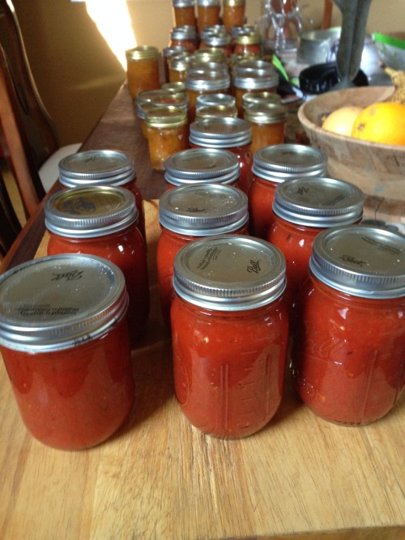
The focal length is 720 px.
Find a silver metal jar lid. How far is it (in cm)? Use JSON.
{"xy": [229, 273], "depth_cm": 47.8}
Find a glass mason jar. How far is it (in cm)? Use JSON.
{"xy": [229, 333], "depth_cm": 47.0}
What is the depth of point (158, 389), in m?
0.553
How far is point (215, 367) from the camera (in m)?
0.481
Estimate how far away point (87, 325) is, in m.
0.456
